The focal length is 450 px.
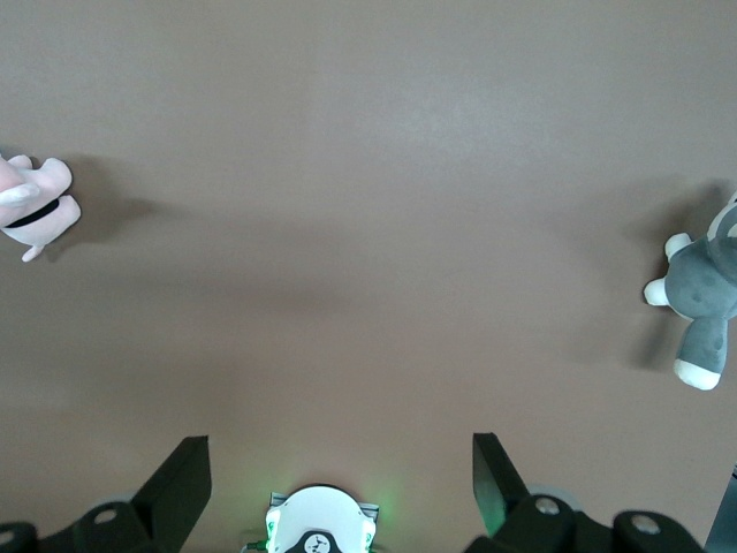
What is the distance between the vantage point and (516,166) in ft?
2.04

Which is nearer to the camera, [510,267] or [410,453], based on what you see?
[510,267]

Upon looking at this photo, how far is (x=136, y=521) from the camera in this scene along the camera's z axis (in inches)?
4.02

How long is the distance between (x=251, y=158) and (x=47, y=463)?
617 mm

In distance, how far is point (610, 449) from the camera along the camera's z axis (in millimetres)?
733

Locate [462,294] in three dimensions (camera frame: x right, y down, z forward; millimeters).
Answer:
(136, 24, 667)

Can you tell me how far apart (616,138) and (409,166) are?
28.8 cm

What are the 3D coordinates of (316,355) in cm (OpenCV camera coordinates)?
(-8.5, 11.9, 69.1)

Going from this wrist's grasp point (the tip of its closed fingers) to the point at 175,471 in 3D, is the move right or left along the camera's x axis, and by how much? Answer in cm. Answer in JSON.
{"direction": "left", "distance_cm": 4.4}

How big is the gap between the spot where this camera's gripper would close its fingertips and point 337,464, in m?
0.63

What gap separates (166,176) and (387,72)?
33.7 centimetres

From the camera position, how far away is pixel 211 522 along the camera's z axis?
77.0 centimetres

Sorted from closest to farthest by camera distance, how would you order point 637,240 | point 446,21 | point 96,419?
1. point 446,21
2. point 637,240
3. point 96,419

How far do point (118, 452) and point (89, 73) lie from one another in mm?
582

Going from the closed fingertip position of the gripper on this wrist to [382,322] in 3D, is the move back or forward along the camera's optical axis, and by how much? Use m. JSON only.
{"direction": "forward", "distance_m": 0.513}

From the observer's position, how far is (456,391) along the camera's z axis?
70.7 cm

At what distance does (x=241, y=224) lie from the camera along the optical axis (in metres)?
0.64

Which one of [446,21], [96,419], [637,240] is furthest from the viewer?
[96,419]

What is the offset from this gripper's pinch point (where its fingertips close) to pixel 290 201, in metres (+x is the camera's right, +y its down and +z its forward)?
(-0.103, -0.169, 0.468)

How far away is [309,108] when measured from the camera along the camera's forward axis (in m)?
0.60

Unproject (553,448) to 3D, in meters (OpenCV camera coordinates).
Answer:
(0.301, 0.282, 0.733)

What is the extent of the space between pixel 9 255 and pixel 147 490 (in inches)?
28.15

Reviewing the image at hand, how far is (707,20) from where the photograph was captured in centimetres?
57.2

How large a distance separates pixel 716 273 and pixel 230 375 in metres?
0.69

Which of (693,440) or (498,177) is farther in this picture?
(693,440)

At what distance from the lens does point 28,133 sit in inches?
23.85
